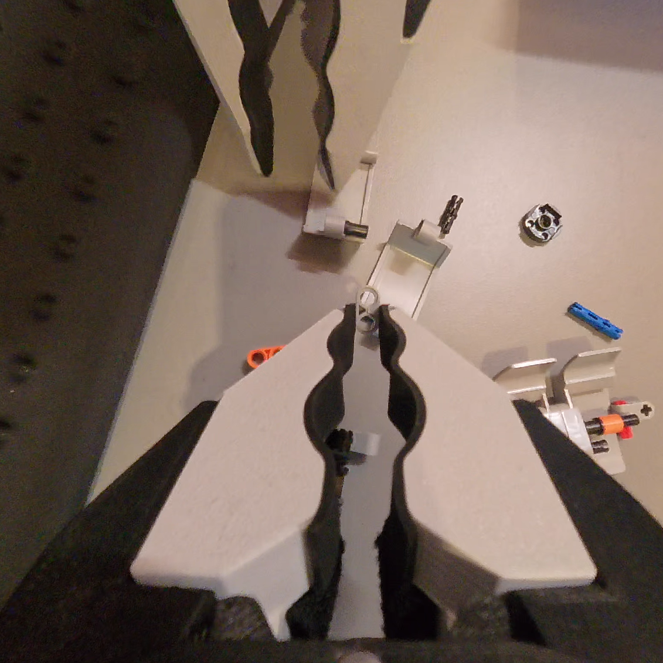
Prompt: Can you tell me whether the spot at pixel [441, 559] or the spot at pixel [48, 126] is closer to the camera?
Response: the spot at pixel [441, 559]

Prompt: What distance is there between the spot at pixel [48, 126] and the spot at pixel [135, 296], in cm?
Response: 6.4 centimeters

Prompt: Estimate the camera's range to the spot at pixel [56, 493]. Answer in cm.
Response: 16.5 centimeters

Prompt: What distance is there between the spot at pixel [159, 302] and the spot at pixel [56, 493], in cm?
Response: 7.5 centimeters

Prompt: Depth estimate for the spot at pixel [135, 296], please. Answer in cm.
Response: 17.7 centimeters

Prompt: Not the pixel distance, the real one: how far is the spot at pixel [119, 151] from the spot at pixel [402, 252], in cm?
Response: 11.0 centimeters

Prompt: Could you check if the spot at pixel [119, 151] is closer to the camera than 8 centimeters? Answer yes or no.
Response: no

